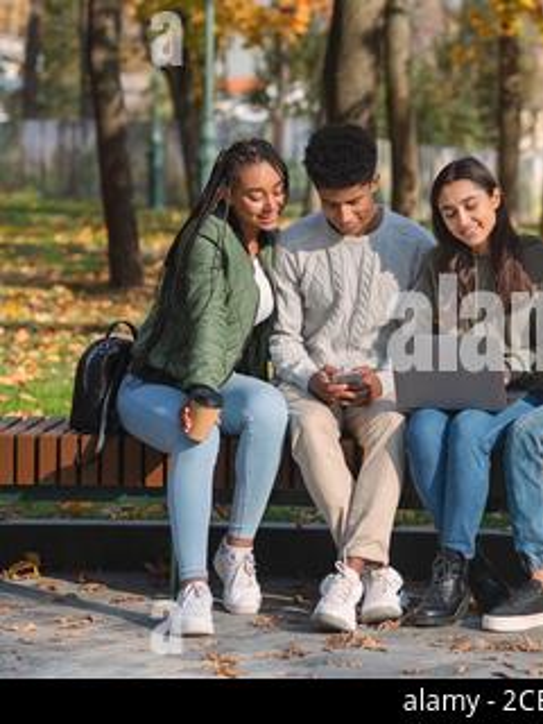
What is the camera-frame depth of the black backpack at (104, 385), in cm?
710.9
